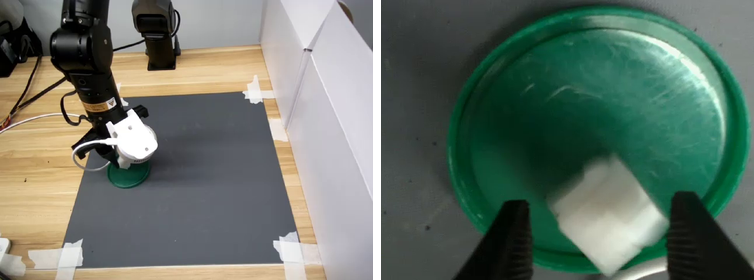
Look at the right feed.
Width-wise, the white terminal located at column 608, row 215 comes in at 2.7 cm.
